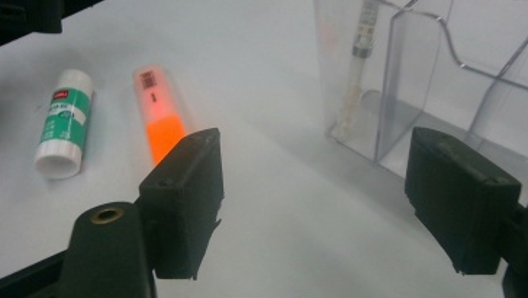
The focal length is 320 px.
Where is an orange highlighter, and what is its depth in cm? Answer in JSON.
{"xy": [166, 133], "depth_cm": 21.2}
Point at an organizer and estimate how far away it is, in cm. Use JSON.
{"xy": [406, 86], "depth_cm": 13.7}
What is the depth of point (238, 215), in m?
0.184
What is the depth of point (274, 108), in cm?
23.7
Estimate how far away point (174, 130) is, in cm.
21.4
